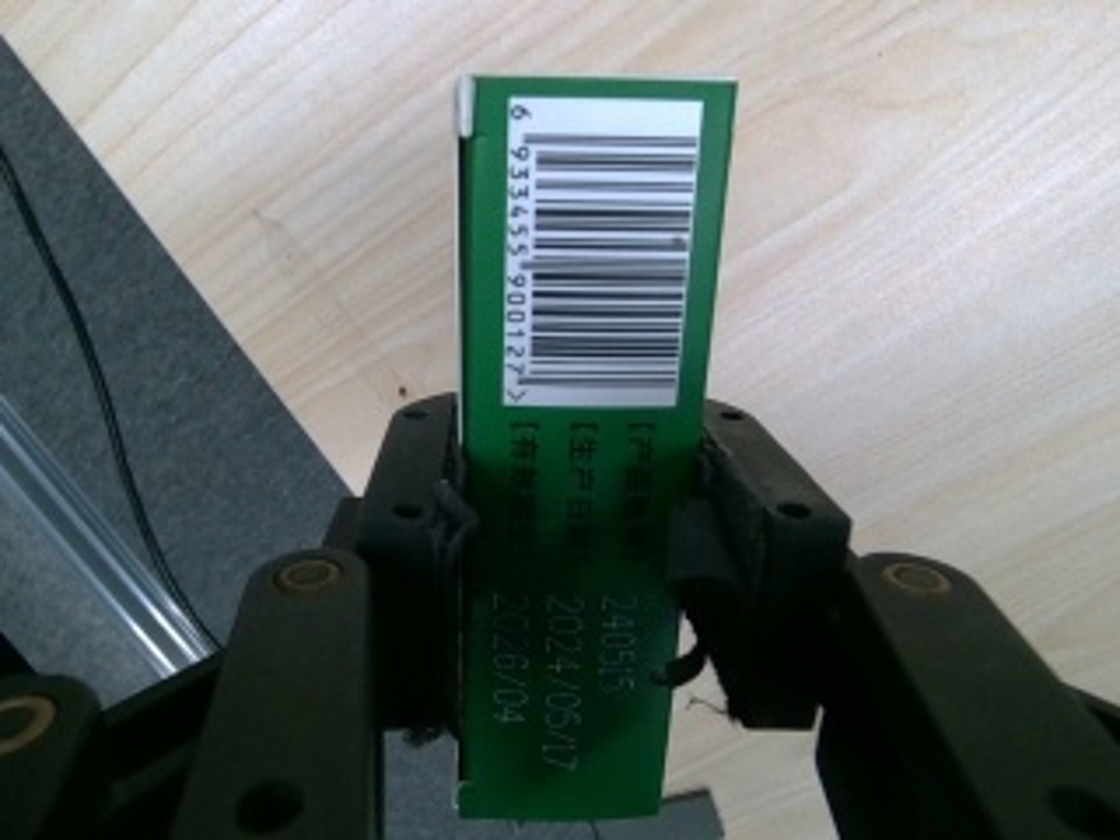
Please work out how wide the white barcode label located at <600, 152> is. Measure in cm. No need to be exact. 2 cm, roughly.
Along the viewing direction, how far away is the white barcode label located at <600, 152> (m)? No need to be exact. I'd say 0.08 m.
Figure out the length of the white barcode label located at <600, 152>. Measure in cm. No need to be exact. Around 3 cm, longest side.
